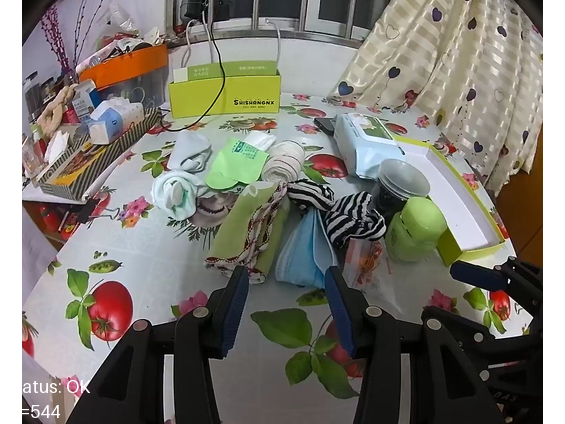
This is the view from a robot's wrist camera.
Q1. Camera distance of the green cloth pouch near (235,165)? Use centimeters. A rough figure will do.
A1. 24

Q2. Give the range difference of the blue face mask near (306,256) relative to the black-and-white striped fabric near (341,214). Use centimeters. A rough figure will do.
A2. -3

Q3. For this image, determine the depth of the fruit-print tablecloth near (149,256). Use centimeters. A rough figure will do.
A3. 18

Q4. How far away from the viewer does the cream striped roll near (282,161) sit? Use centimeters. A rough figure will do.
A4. 23

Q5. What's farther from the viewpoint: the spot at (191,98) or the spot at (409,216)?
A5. spot at (191,98)

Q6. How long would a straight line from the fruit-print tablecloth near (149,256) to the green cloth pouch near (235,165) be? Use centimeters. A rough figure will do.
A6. 14

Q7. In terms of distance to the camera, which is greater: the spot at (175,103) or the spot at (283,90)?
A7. spot at (283,90)

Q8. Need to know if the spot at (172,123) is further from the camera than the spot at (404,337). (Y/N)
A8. Y

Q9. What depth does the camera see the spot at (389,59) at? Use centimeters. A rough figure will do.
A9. 40

